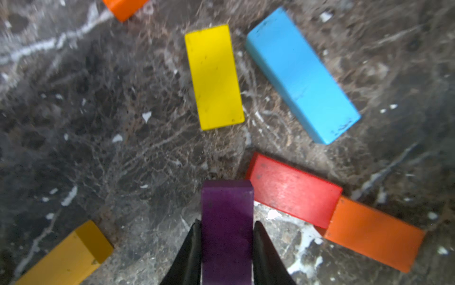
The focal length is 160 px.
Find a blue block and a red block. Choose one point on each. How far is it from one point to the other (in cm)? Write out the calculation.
Blue block: at (300, 74), depth: about 10.4 cm
Red block: at (293, 190), depth: about 10.7 cm
Offset across the image: about 7.2 cm
Depth offset = 10.7 - 10.4 = 0.3 cm
Total distance = sqrt(offset across the image^2 + depth offset^2) = sqrt(7.2^2 + 0.3^2) = 7.2 cm
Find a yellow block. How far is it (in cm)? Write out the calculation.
Pixel: (214, 76)
Edge pixels: (192, 81), (236, 73)
Apparent span = sqrt((236 - 192)^2 + (81 - 73)^2) = 45 px
Physical span: about 3.0 cm
Distance from the camera = focal length * physical span / apparent span = 160 * 3.0 / 45 = 10.7 cm
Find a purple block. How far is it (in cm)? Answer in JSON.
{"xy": [226, 204], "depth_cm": 8.6}
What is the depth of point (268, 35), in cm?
10.4
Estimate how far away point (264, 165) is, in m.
0.107
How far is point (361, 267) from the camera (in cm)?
12.2
